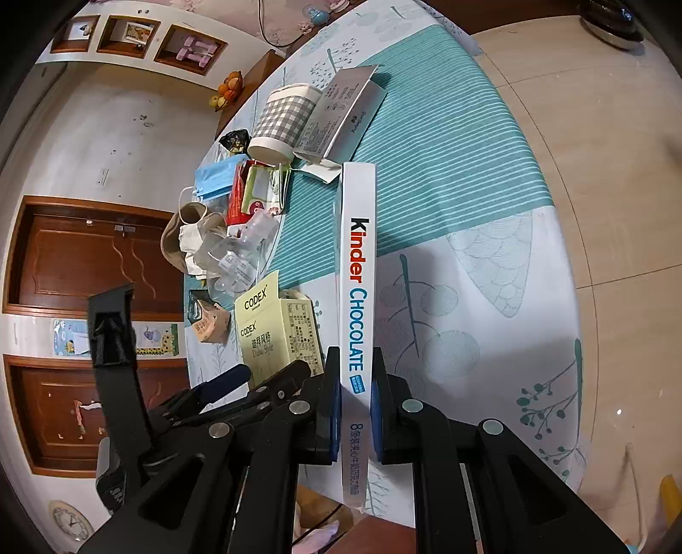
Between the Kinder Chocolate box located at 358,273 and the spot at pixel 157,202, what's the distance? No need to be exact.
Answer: Approx. 2554 millimeters.
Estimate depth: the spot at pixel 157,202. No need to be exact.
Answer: Approx. 1782 millimeters.
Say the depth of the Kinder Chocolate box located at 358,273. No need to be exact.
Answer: Approx. 89 millimeters.
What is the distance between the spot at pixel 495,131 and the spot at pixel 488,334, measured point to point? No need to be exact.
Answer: Approx. 144 millimeters.
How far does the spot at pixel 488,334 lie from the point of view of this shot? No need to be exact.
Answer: Approx. 148 millimeters.
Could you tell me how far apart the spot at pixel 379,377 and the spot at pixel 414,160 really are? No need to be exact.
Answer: Approx. 168 millimeters.
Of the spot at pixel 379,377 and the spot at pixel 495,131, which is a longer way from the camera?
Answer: The spot at pixel 495,131.
